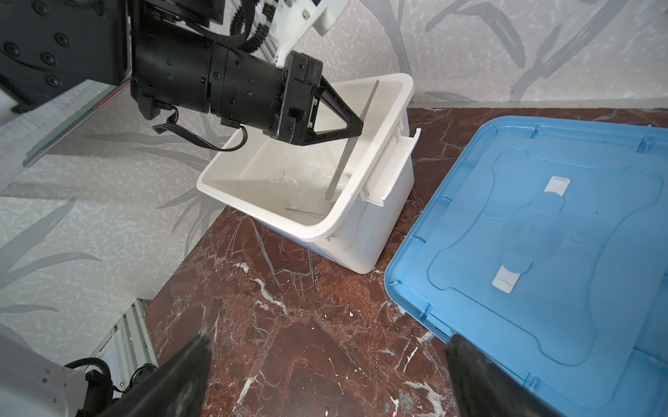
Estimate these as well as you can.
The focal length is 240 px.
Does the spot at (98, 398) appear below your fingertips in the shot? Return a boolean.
True.
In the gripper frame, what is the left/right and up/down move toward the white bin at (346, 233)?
Right 2.7 cm; down 5.5 cm.
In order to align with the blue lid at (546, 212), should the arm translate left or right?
Right.
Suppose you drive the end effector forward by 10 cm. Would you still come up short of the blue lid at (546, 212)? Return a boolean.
True
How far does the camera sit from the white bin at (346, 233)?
About 26.8 cm.
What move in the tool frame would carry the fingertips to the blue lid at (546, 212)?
Right 28.0 cm; down 4.7 cm; forward 19.7 cm.
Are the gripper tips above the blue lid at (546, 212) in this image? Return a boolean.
False.
